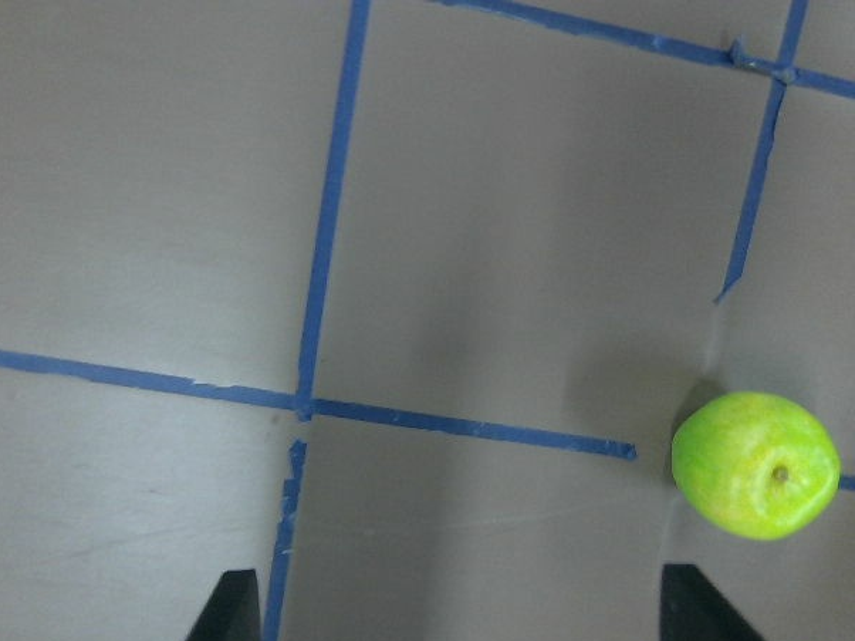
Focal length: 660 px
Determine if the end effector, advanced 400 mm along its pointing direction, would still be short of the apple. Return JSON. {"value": false}
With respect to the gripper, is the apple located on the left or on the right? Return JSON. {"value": "right"}
